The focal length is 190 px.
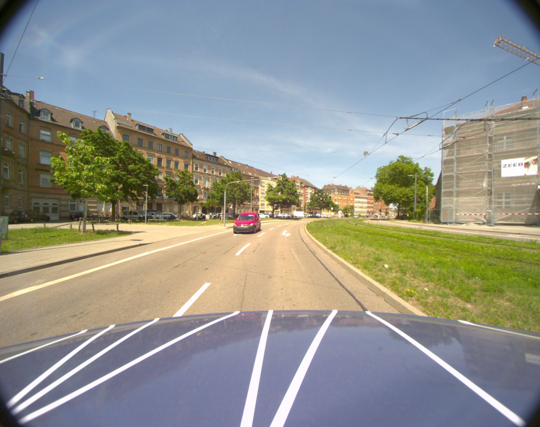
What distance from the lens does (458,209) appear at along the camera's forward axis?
23.3 meters

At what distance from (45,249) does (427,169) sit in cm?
6525

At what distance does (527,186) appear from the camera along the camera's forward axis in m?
20.1

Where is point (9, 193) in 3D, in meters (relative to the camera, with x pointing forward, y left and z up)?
(24.66, 34.07, 2.88)

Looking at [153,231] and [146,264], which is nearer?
[146,264]

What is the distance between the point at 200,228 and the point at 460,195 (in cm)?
3241

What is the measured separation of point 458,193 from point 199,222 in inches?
1446

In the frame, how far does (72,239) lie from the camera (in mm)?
11031

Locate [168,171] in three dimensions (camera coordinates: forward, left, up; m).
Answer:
(44.94, 24.34, 10.44)

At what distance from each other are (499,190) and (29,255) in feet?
129

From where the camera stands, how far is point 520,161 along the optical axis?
20.3 meters

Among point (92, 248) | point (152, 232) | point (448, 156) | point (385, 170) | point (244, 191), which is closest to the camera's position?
point (92, 248)

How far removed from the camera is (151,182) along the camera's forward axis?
27504mm

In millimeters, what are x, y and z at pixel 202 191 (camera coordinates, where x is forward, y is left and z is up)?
(52434, 18981, 6753)

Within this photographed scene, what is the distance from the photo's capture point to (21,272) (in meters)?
5.40

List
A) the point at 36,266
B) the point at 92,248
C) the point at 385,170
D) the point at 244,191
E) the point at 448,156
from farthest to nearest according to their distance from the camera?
1. the point at 385,170
2. the point at 244,191
3. the point at 448,156
4. the point at 92,248
5. the point at 36,266

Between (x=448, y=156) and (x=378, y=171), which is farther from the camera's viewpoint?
(x=378, y=171)

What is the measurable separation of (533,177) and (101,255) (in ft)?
126

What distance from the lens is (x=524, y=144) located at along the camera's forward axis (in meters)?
20.2

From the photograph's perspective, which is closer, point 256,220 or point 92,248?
point 92,248

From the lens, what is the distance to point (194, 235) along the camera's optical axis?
15194mm

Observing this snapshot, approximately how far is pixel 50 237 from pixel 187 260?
36.2 ft

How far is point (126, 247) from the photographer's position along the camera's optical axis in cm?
931
